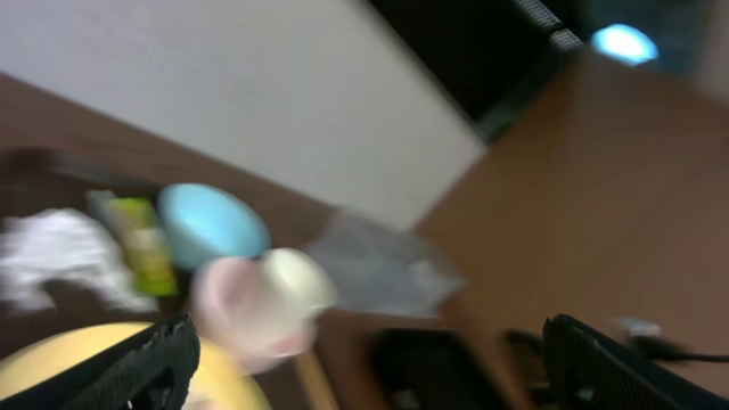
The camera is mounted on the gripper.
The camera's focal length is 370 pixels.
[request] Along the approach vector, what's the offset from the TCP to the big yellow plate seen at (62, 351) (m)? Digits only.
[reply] 0.098
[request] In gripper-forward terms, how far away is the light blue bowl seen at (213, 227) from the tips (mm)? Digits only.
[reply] 329
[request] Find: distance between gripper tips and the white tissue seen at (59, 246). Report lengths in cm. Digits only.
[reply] 29.7
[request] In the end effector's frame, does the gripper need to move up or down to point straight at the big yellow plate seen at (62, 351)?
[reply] down
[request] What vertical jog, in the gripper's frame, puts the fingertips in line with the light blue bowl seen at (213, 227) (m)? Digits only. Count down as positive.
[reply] 0.153
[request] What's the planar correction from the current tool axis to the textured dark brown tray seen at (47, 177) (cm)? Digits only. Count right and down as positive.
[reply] [-31.1, 5.9]
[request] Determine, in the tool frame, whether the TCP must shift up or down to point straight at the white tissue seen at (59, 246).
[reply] down
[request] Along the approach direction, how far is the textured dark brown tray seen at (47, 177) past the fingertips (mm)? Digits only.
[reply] 260
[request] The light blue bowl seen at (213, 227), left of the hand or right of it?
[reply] left
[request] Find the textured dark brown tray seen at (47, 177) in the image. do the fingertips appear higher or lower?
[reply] lower
